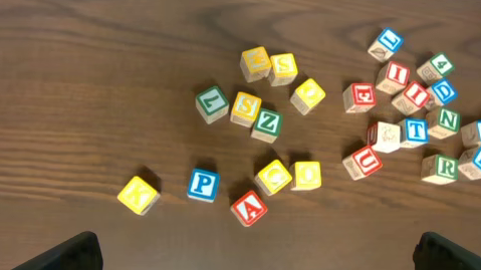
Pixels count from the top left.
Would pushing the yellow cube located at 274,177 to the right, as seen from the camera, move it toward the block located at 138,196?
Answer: no
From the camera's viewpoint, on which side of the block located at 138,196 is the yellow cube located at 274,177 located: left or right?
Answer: right
